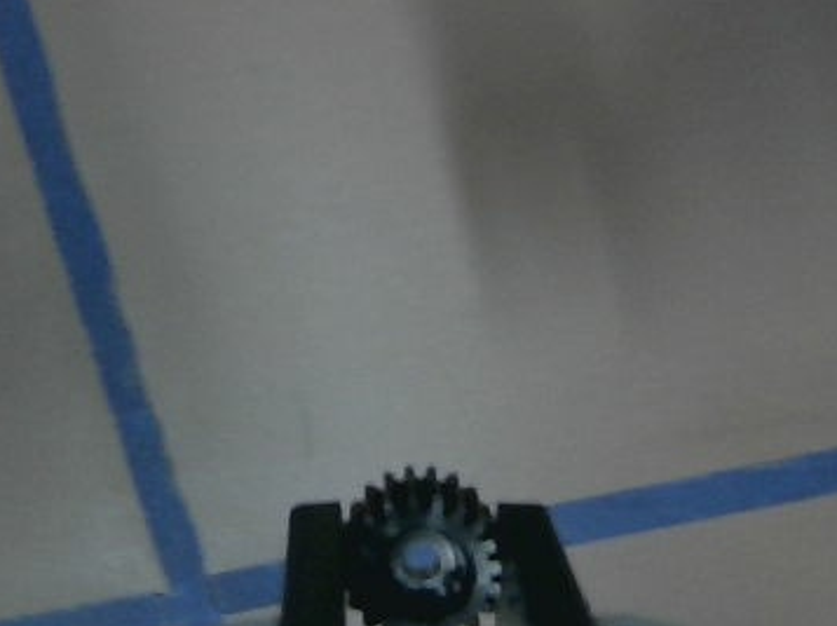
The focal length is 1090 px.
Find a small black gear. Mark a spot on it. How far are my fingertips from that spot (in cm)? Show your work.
Where the fingertips would meet: pixel (418, 576), depth ≈ 16.0 cm
Small black gear: pixel (423, 568), depth ≈ 14.6 cm
Forward = object depth - fingertip depth = 14.6 - 16.0 = -1.4 cm
Right of the fingertips ≈ 0.0 cm
Down from the fingertips ≈ -0.6 cm
Straight-line distance = sqrt(forward^2 + right^2 + down^2) = sqrt((-1.4)^2 + 0.0^2 + (-0.6)^2) = 1.5 cm
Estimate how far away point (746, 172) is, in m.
0.21
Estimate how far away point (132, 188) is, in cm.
22.1
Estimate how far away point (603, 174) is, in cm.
21.4
